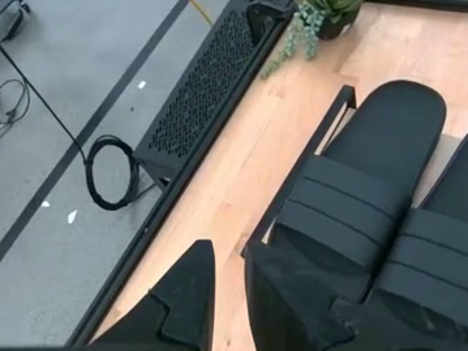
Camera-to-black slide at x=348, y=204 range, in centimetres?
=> 32.7
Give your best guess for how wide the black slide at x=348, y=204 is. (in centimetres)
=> 8.2
